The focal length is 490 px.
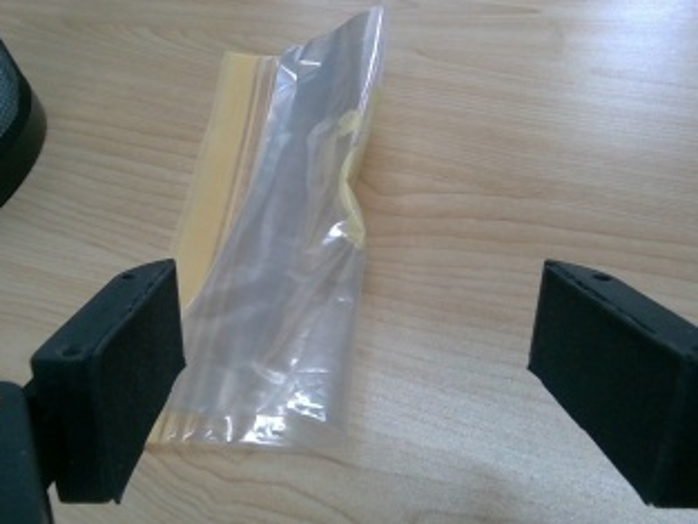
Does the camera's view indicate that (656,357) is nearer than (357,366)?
Yes

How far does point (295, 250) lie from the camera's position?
0.20 meters

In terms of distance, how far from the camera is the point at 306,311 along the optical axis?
0.18 metres

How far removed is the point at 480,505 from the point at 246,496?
0.07 m

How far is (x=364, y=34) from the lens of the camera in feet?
0.81

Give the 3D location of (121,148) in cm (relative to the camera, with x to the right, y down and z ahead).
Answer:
(-12.8, -6.4, 26.1)

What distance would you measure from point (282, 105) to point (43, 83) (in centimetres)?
18.9

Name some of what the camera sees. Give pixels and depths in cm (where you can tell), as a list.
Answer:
- clear zip bag [288, 250]
- desk [565, 128]: 22.8 cm

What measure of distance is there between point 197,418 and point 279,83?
18.7cm

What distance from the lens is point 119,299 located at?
7.8cm

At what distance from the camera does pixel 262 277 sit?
19.3cm

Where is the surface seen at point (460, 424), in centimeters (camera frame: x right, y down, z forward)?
(3.5, 5.1, 15.5)

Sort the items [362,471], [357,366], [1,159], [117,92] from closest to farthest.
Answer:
[362,471], [357,366], [1,159], [117,92]

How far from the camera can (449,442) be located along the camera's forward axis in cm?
15.2

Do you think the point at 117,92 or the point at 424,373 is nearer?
the point at 424,373

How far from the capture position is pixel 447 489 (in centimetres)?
14.5

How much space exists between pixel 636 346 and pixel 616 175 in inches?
6.22

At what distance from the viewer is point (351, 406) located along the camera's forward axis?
162 mm
